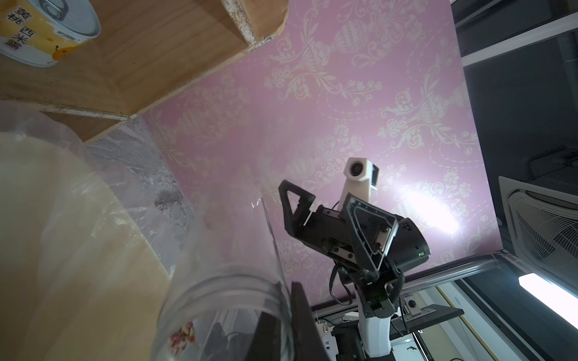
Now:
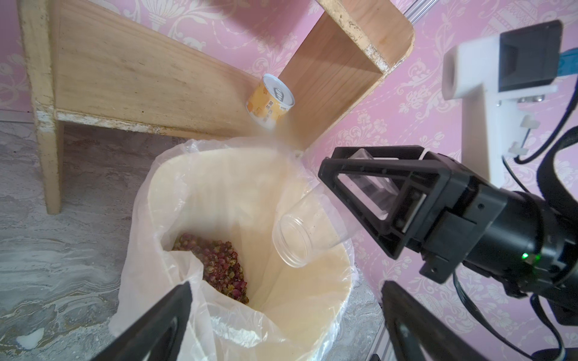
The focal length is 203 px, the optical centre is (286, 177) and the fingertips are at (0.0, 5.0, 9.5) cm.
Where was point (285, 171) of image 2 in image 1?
[58, 175]
